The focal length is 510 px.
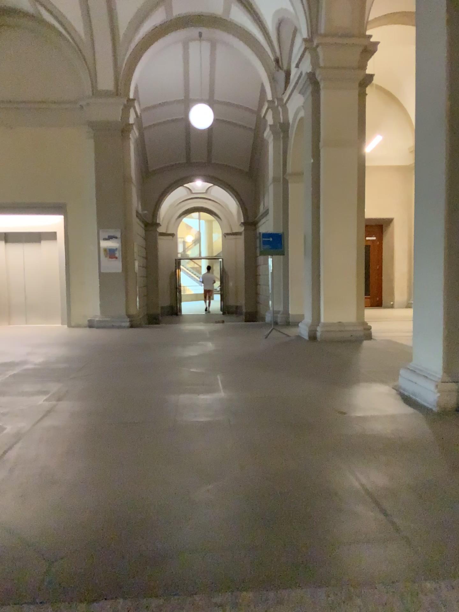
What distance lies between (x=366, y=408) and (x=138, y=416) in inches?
69.5

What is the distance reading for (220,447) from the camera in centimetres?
316

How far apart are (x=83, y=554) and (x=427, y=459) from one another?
1955 mm

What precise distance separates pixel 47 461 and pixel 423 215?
3356 millimetres

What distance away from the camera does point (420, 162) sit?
13.8 ft

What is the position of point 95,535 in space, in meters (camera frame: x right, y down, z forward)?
(-0.57, 0.97, 2.12)

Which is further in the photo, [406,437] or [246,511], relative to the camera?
[406,437]

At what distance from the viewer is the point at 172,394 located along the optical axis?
452 centimetres

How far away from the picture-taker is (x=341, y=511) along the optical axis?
229 cm

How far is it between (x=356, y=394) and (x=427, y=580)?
8.77ft

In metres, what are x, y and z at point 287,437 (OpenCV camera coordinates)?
(0.37, 0.87, 3.33)

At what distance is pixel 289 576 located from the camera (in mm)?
1815

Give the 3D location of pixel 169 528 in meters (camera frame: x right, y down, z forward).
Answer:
(-0.26, 0.96, 2.17)

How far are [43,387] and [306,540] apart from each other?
3.41m

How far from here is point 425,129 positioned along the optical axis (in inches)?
162

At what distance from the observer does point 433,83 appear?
4.01 meters

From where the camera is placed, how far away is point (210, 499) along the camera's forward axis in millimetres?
2434

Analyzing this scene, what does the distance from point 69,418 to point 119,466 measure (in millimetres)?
1102

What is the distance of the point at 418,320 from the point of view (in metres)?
4.38
